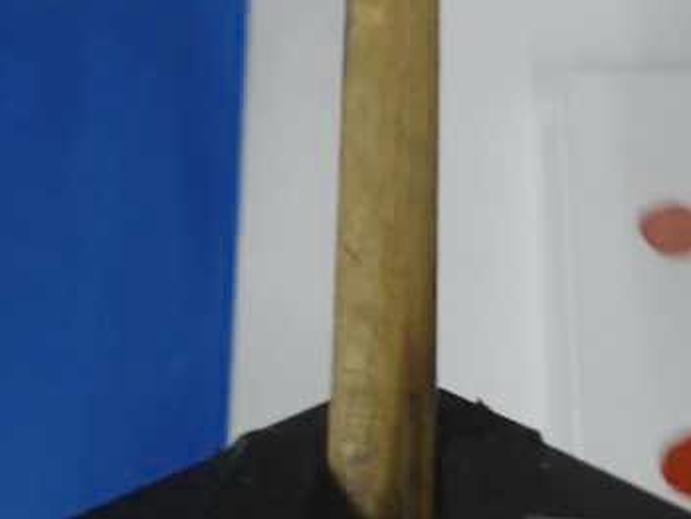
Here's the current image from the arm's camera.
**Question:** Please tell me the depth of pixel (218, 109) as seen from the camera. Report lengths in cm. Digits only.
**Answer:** 37.7

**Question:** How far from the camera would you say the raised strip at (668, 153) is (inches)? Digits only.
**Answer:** 13.3

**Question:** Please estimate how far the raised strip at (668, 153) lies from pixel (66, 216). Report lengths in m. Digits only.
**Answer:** 0.165

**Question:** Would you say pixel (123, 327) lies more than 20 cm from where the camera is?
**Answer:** yes

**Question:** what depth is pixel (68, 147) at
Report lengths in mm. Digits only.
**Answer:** 372

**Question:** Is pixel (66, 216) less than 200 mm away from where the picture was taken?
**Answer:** no

